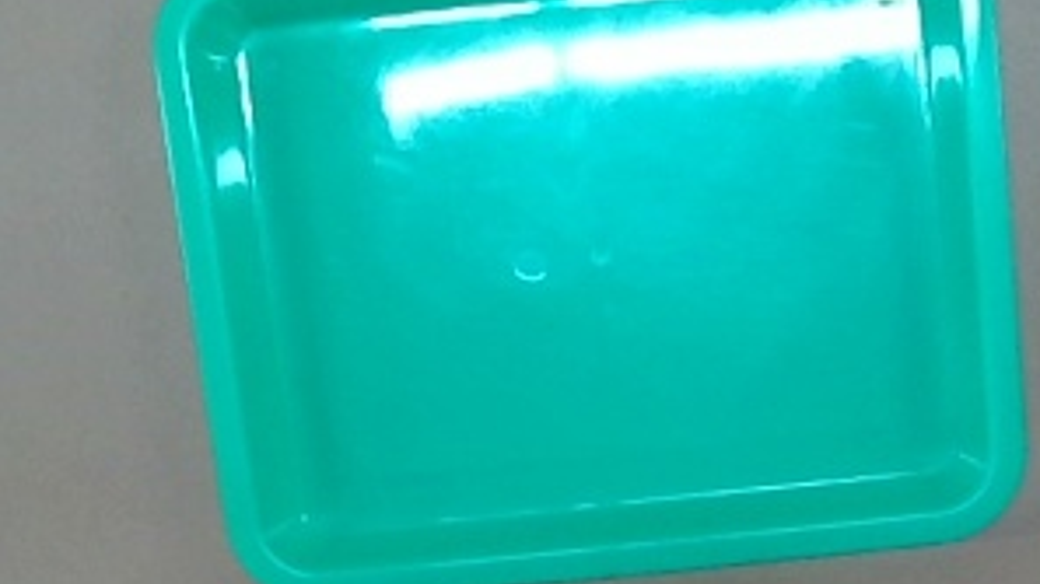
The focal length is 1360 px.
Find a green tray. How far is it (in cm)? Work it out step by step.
Pixel: (600, 257)
Edge pixels: (191, 289), (1006, 202)
Apparent span = sqrt((1006 - 191)**2 + (289 - 202)**2) = 820 px
Physical span ~ 32.9 cm
Distance = focal length * physical span / apparent span = 1360 * 32.9 / 820 = 54.6 cm
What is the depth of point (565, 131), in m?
0.56
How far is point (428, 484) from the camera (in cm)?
58.4
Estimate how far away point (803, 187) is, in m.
0.56
